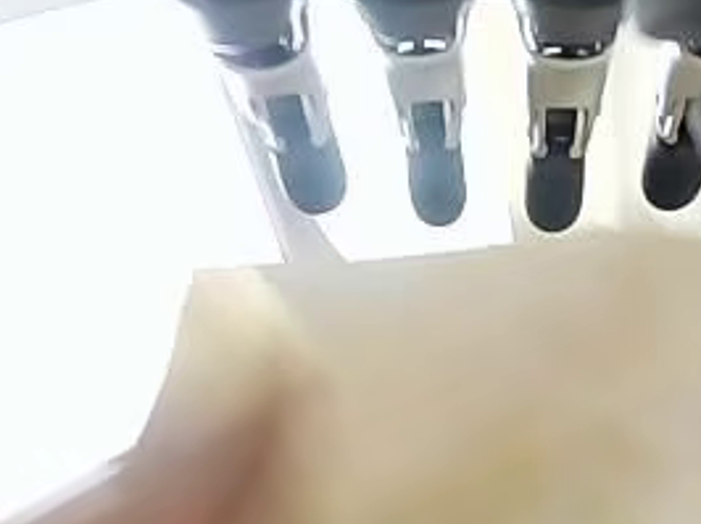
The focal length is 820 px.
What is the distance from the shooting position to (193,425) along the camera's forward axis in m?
0.290

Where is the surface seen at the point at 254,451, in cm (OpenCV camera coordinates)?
(-3.2, 6.5, 28.9)

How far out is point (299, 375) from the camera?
0.291 m

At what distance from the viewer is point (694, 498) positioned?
25.8 centimetres

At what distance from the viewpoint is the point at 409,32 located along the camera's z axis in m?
0.128

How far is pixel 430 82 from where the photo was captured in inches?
6.04

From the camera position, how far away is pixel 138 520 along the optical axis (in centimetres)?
27.5

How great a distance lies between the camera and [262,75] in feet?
0.482

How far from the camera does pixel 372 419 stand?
0.283 m

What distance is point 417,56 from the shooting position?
0.463ft

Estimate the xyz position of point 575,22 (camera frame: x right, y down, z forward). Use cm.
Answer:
(3.4, -3.7, 12.7)
